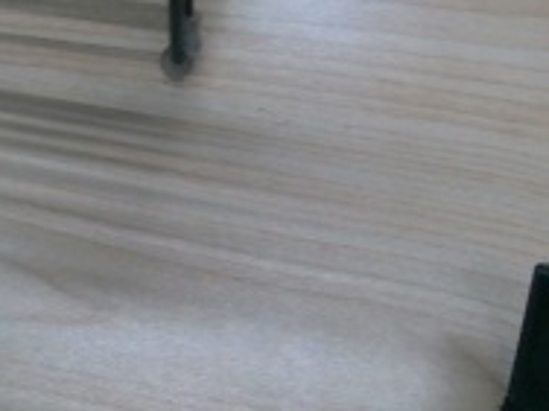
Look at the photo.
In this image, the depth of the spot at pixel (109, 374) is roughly 3.7 in.
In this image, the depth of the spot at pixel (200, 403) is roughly 3.7 in.
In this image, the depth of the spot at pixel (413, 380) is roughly 4.0 in.
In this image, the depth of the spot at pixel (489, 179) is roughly 4.9 in.
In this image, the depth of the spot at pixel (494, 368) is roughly 4.2 in.
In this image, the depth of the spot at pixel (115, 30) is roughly 5.2 in.
